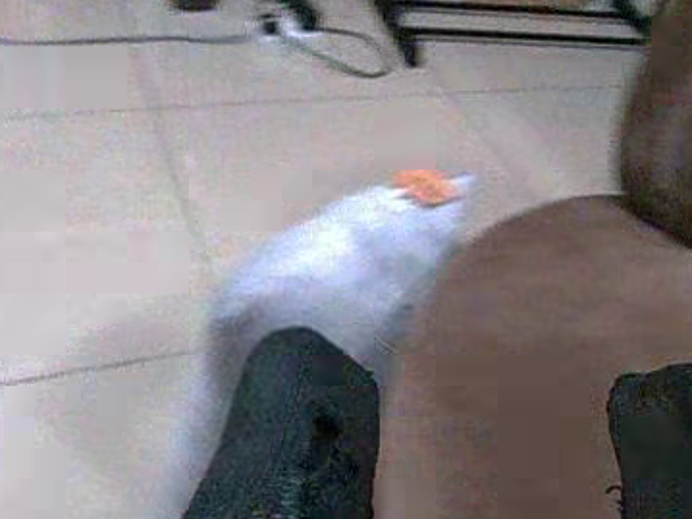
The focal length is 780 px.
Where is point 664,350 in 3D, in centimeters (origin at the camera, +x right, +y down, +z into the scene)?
(20.1, 5.7, 47.1)

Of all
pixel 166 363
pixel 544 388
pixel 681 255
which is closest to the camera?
pixel 544 388

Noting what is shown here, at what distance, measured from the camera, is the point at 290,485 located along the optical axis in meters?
0.066

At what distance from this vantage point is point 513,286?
52.4cm

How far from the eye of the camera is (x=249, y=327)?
19.58 inches

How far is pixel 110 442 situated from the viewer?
0.860m

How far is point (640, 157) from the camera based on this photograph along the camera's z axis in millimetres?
586

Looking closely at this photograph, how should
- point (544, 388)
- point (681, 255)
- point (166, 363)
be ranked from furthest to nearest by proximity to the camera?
1. point (166, 363)
2. point (681, 255)
3. point (544, 388)

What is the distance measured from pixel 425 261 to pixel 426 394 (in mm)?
157

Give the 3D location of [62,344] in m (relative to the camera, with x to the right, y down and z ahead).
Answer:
(-0.326, 0.101, 0.951)

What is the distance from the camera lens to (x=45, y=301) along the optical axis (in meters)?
0.999

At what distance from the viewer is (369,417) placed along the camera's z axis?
0.274ft

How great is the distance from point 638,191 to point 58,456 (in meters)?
0.638

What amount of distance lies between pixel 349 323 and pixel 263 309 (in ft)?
0.226

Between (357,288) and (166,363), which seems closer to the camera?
(357,288)

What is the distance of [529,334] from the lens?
0.482 metres

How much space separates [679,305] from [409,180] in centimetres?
23.1

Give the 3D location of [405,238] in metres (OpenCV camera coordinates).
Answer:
(0.046, -0.015, 0.588)

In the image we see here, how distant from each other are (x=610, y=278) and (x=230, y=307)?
259 millimetres

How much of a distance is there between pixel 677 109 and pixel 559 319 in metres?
0.189

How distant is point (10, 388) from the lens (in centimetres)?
90.2

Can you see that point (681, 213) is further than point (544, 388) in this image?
Yes
